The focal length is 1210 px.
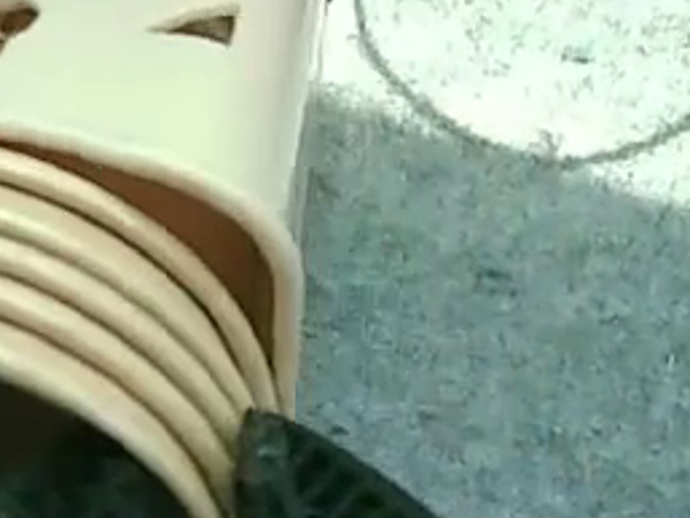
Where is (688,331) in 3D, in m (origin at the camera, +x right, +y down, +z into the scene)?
(0.076, 0.016, 0.275)

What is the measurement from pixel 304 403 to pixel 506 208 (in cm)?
6.4

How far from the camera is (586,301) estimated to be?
27.6cm

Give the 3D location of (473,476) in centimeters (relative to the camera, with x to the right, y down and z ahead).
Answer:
(2.8, 4.8, 26.9)

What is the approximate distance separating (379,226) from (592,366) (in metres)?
0.056

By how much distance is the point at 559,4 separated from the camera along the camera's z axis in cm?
28.8

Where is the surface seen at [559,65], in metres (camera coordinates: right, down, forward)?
(0.050, -0.045, 0.285)

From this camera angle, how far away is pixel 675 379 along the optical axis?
0.273 meters

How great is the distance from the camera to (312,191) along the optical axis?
0.279 metres

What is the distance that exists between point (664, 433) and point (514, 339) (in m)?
0.038

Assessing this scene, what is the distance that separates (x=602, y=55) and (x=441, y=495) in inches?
4.27

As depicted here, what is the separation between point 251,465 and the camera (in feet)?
0.384

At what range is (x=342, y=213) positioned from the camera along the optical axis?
0.279m

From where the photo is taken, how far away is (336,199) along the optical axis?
27.9cm

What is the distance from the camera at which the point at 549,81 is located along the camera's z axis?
28.5cm

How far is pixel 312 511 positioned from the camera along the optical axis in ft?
0.362
